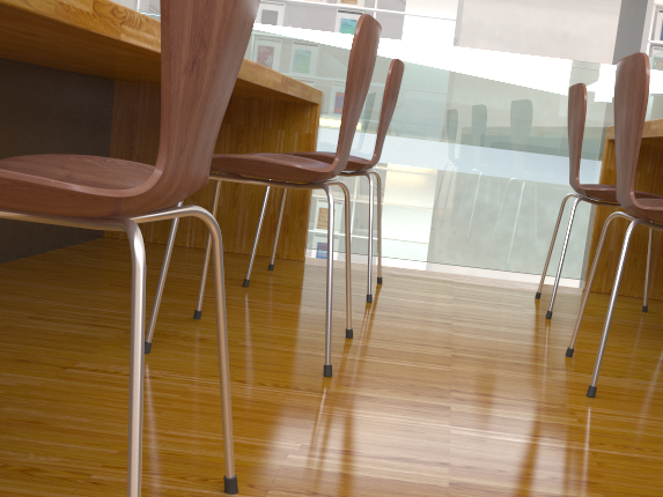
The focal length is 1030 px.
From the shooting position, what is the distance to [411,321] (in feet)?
8.84

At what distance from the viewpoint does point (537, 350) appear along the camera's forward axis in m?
2.48

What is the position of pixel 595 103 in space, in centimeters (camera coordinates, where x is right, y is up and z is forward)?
(96, 53, 372)

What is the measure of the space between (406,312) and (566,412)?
0.98 metres

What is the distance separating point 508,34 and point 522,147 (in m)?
10.1

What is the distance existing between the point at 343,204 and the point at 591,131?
0.95 meters

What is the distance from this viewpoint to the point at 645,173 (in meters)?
3.67

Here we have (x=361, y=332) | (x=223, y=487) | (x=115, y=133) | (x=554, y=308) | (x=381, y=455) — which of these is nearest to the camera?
(x=223, y=487)

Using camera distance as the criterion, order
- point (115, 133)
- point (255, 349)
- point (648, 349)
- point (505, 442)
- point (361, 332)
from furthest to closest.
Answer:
point (115, 133) > point (648, 349) > point (361, 332) > point (255, 349) > point (505, 442)

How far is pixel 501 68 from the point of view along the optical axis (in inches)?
147

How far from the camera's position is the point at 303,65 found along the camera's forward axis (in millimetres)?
3751

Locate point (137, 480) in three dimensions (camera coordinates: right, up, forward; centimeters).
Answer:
(-17, -20, 90)

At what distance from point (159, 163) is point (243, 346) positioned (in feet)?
4.09

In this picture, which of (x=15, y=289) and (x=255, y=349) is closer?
(x=255, y=349)

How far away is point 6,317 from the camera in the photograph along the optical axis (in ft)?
7.31

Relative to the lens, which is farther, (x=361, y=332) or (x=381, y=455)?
(x=361, y=332)

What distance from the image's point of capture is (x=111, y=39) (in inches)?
59.1

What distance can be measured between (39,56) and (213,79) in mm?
1481

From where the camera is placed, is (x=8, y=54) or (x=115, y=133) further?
(x=115, y=133)

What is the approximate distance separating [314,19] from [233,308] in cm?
953

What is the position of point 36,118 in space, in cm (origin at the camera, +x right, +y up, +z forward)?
(-85, 37, 307)

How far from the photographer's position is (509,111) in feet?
12.3

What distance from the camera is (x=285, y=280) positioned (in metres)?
3.20
